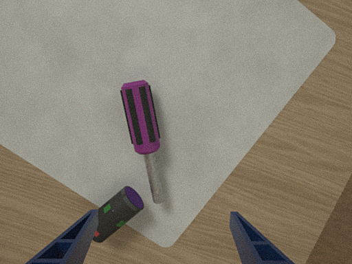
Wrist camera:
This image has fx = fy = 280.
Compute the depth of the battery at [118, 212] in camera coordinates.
23.6 cm.
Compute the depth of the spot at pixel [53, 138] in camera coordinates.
24.9 cm.
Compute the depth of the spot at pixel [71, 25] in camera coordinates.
22.9 cm.
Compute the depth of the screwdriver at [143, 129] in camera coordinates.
22.4 cm.
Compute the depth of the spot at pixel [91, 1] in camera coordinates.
22.6 cm.
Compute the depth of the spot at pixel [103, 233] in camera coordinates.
24.1 cm.
